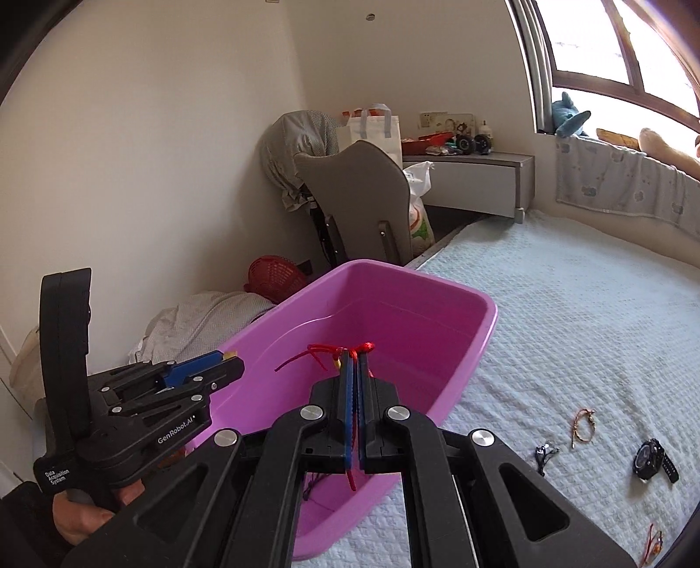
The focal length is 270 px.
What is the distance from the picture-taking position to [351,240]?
1014mm

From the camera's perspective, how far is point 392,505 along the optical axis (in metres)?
0.27

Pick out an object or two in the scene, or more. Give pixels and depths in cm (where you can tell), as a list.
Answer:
- gold chain bracelet (582,426)
- red cord bracelet (324,350)
- black watch (654,459)
- pale bedspread (591,328)
- bin (438,284): 35.2 cm

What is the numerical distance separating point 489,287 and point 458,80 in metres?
1.09

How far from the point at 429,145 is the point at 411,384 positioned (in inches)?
36.88

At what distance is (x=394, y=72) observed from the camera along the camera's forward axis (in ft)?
3.54

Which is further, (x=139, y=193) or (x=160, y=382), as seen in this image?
(x=139, y=193)

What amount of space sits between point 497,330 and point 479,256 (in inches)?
12.40

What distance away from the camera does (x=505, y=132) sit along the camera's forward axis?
0.92 metres

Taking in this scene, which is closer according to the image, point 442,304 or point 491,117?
point 442,304

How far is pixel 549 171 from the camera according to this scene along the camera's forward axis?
0.87 m

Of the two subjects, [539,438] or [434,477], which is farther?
[539,438]

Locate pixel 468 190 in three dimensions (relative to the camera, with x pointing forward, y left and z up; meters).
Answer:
(0.851, -0.423, 0.389)

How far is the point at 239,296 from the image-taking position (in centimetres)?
96.3

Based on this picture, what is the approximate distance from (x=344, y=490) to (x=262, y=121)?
1.40 meters

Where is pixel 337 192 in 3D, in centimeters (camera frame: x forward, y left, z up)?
(86.3, 4.6, 35.7)

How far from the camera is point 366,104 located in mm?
1320

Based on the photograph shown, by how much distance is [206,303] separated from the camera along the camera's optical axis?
912 millimetres
